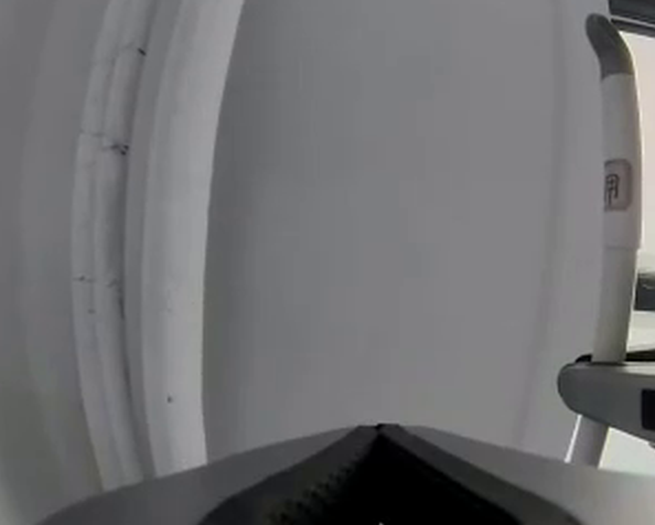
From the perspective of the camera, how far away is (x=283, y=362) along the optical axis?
0.64 meters

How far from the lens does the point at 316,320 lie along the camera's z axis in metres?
0.61

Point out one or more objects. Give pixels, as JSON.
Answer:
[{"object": "broom handle", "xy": [611, 197]}]

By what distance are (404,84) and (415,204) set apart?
8.33 inches

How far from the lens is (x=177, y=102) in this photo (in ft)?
1.28

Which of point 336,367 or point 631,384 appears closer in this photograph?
point 631,384

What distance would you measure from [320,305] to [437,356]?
0.749 feet

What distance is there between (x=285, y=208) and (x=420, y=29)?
0.41 metres

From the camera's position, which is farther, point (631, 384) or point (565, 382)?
point (565, 382)

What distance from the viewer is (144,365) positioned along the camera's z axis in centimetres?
43.5

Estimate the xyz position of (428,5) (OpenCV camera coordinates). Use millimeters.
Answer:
(172, -466, 488)

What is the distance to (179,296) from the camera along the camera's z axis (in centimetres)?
42.8

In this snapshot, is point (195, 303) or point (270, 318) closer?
point (195, 303)

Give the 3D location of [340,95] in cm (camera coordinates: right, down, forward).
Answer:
(1.9, -29.9, 55.6)

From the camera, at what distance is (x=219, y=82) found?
419 mm

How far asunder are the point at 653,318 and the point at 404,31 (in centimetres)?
94.5

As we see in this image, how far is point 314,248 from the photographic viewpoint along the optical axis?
599 millimetres

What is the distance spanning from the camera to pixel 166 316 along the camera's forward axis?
0.42 metres
